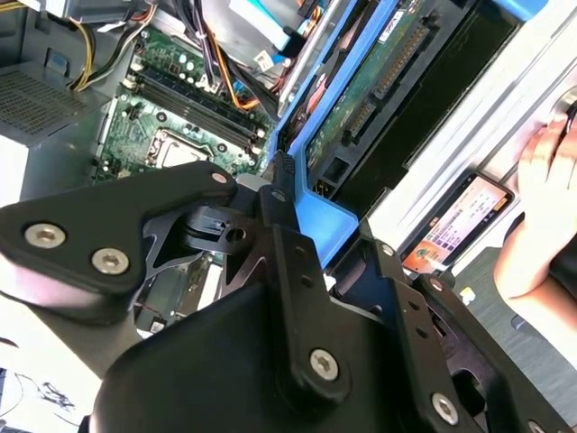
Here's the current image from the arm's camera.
### Say how far the surface at 231,41 is from the surface at 526,141. Answer in centimeters.
Approx. 36.8cm

### Say how far the surface at 37,318 is from the surface at 60,23. Answer in centimeters.
Approx. 41.6cm

### Say how far the surface at 431,323 is from the surface at 508,290. Answer in centimeters.
Approx. 64.4cm

### The surface at 526,141 — depth, in centimeters?
Approx. 43.0cm

### What's the depth to the surface at 431,323, in centimeters?
Approx. 9.0cm

### From where the camera sits, does the surface at 37,318 lie nearer than the surface at 508,290?
Yes

### Which is more close to camera, the surface at 60,23 or the surface at 74,370?
The surface at 74,370

